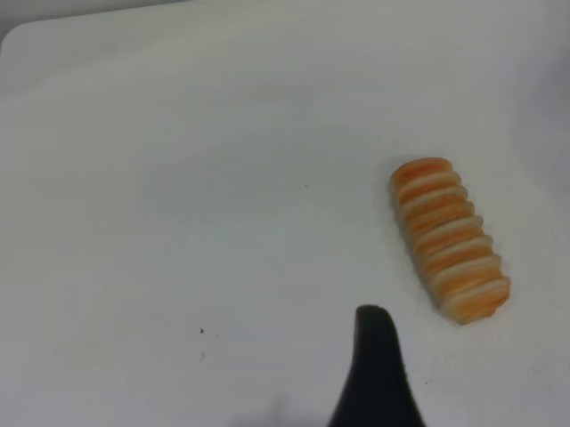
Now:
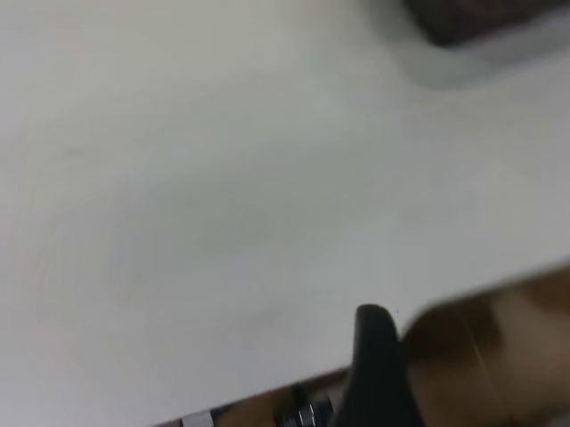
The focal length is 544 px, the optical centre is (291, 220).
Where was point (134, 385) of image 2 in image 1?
out of view
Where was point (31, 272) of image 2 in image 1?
out of view
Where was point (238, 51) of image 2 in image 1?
[366, 250]
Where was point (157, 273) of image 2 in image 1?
out of view
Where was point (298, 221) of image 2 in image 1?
out of view
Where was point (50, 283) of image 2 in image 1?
out of view
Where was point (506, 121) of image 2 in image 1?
out of view
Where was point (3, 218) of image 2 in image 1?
[122, 389]
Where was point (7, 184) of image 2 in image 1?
[131, 354]
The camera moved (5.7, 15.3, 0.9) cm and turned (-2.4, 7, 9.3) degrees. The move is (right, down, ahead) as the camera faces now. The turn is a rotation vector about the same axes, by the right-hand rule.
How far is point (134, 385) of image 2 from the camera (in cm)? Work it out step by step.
Match in image 1: out of view, so can't triangulate
Depth by eye ≈ 40.2 cm
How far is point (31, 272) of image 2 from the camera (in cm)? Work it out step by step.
Match in image 1: out of view, so can't triangulate
Depth by eye ≈ 43.0 cm
